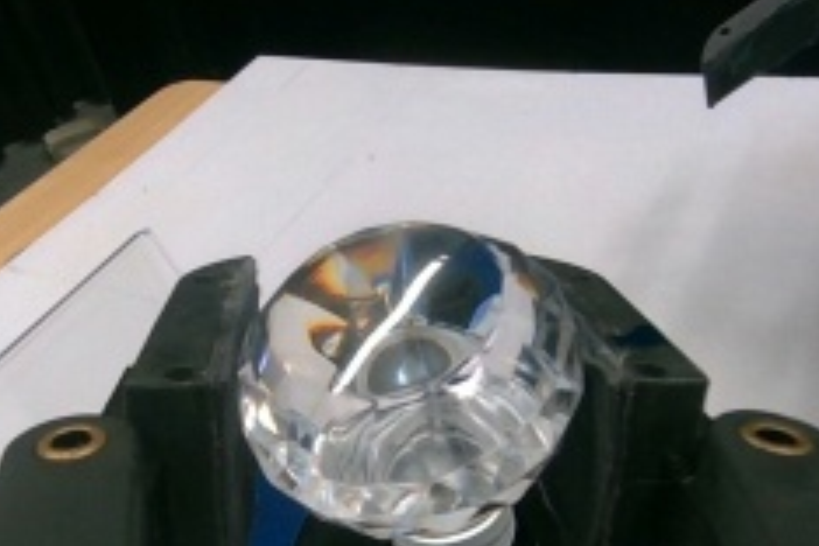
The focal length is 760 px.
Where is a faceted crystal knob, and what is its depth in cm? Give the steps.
Location: (411, 379)
Edge pixels: (342, 521), (474, 236)
Size in pixels = sqrt((474 - 342)^2 + (521 - 236)^2) = 314 px
Physical size ≈ 3.9 cm
Distance = focal length * physical size / size in pixels = 760 * 3.9 / 314 = 9.4 cm
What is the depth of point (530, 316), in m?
0.090
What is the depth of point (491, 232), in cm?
38.1
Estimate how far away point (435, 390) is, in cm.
8.7
